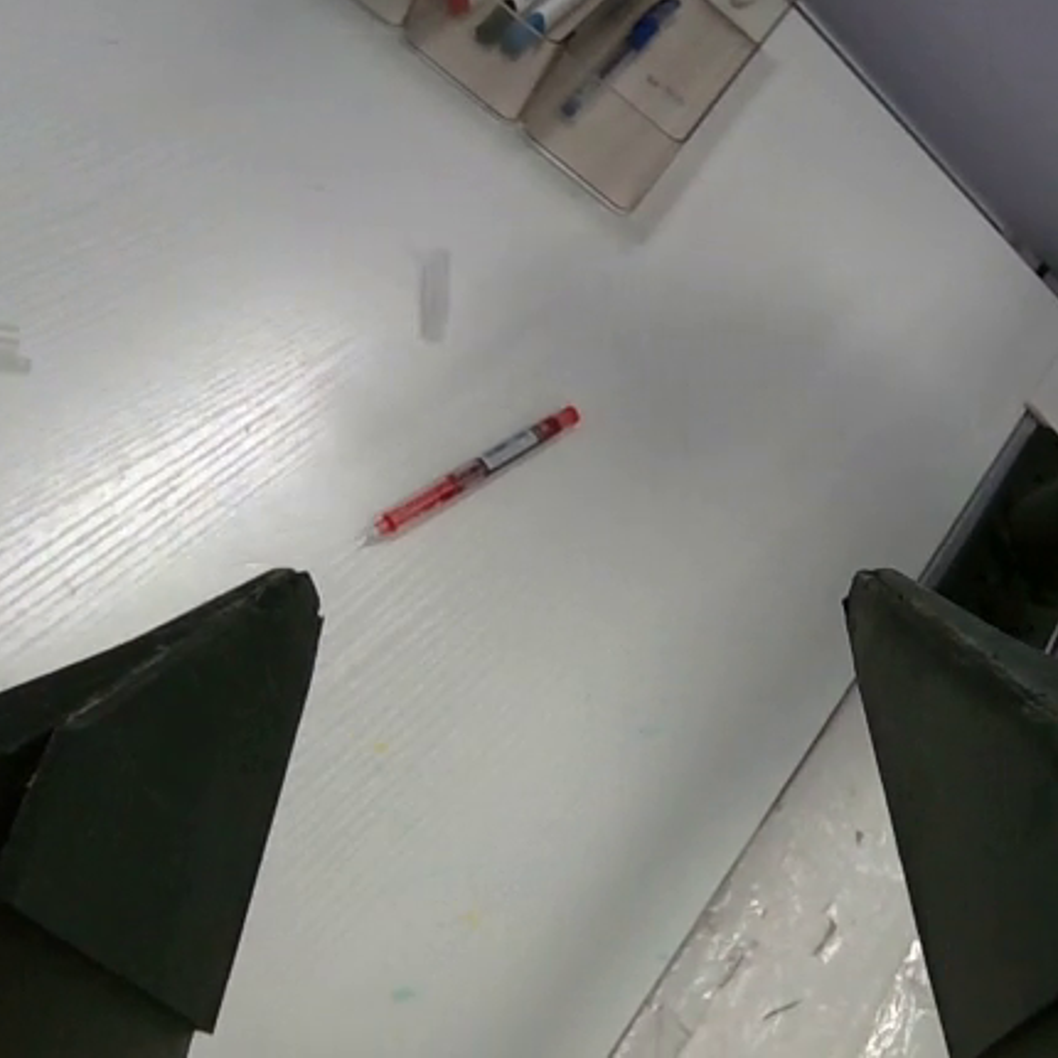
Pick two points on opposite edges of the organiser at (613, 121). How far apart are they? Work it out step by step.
True span ≈ 8.4 cm
Edges: (618, 7), (725, 90)
Apparent span = √((725 - 618)² + (90 - 7)²) = 135 px
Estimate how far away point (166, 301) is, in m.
0.387
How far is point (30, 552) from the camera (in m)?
0.328
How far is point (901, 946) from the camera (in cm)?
42.2
